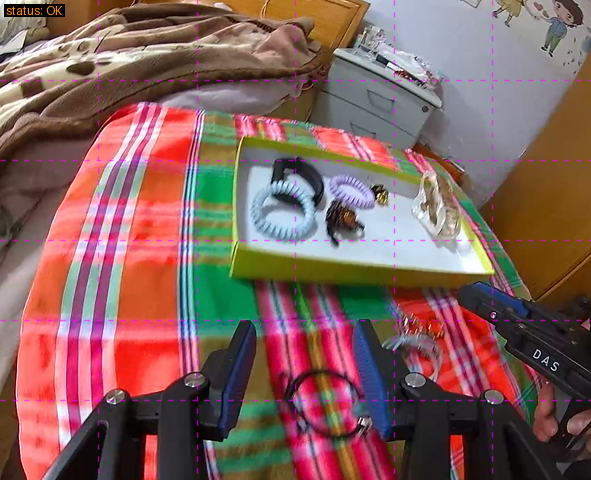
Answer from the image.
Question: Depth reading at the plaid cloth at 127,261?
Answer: 16.8cm

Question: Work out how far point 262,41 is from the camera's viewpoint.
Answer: 77.9cm

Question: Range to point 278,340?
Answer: 16.8cm

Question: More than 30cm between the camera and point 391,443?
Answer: no

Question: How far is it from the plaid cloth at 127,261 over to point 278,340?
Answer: 11.8cm

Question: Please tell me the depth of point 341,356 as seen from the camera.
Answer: 17.4cm

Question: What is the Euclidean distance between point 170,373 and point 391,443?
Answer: 14.7cm

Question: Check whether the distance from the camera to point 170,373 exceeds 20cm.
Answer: no

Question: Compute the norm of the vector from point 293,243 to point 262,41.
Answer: 90.2cm

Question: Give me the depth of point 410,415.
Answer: 6.1cm

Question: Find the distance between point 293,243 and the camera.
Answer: 22.6cm

